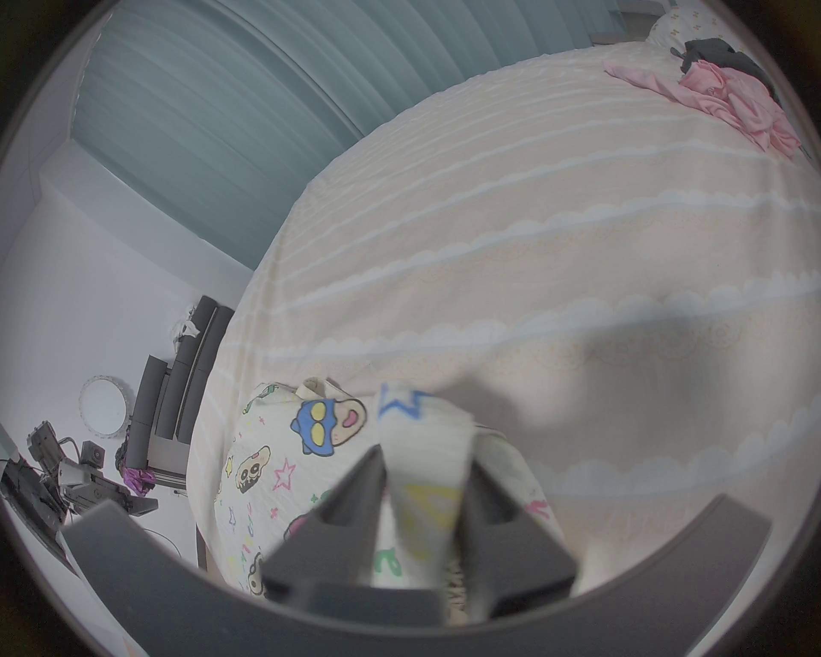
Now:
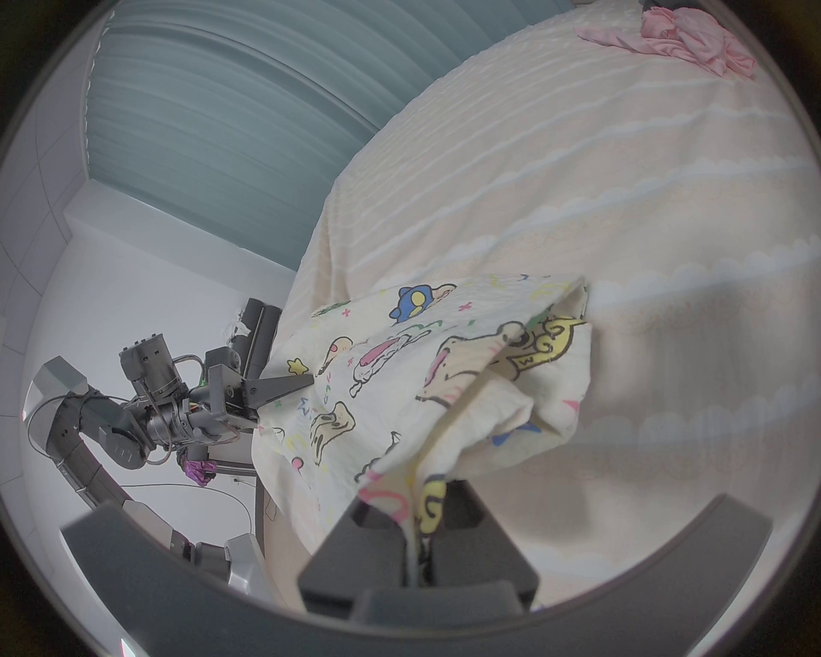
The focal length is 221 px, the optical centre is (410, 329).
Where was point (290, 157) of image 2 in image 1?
[267, 150]
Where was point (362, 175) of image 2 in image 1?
[335, 182]
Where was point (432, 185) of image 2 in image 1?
[413, 212]
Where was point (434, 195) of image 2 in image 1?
[414, 227]
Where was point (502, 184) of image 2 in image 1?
[517, 235]
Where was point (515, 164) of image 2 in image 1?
[537, 208]
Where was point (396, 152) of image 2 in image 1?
[376, 162]
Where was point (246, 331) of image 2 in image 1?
[195, 332]
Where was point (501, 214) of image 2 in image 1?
[515, 286]
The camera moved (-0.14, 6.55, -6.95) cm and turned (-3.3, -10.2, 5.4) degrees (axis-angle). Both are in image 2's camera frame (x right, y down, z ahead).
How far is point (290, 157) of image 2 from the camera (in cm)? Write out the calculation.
Same point in image 1: (267, 150)
Lens distortion: too large to triangulate
Depth by eye ≈ 108.1 cm
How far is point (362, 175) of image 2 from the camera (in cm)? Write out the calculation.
Same point in image 1: (335, 182)
Lens distortion: too large to triangulate
Depth by eye ≈ 65.6 cm
